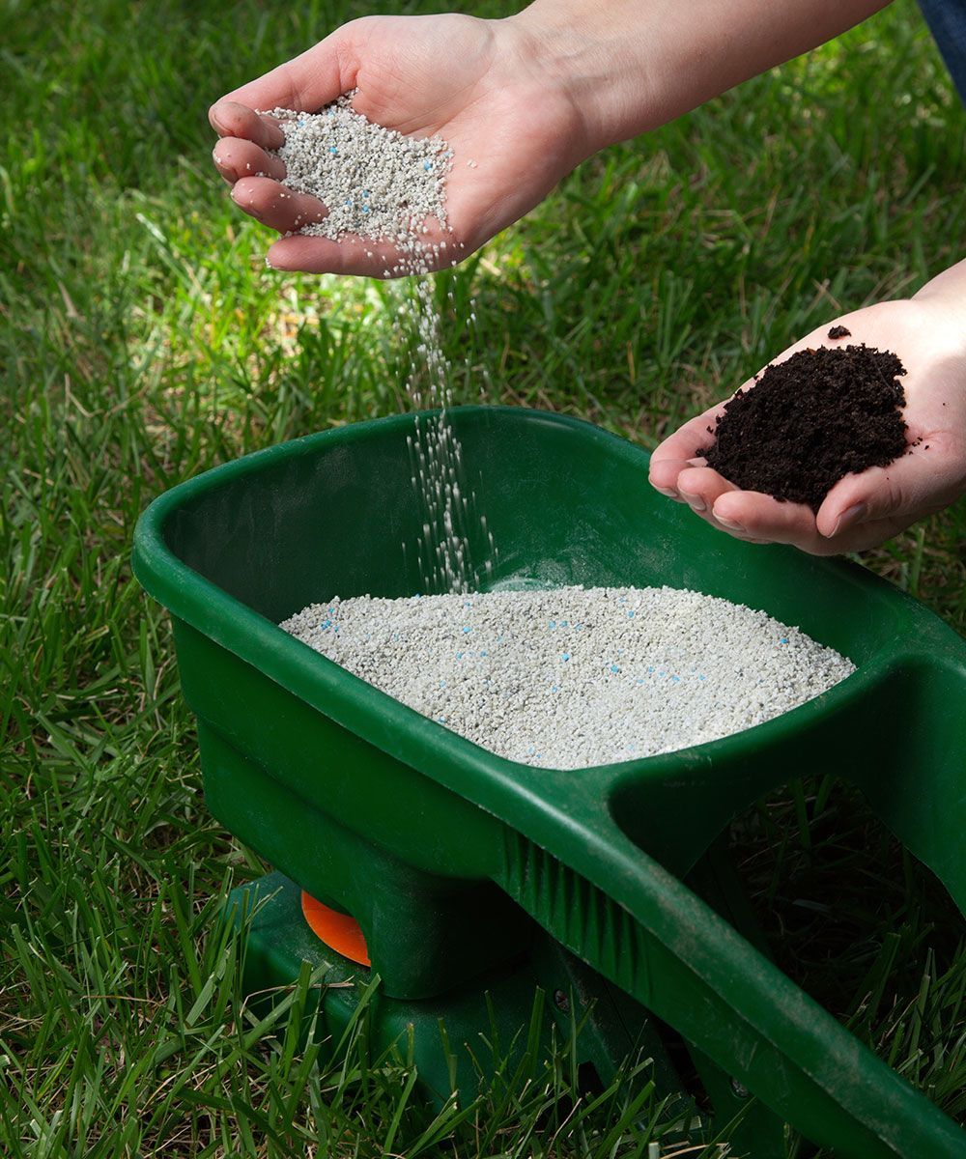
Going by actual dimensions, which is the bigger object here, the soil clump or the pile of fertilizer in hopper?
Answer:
the pile of fertilizer in hopper
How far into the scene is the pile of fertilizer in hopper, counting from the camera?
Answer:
approximately 97.6 cm
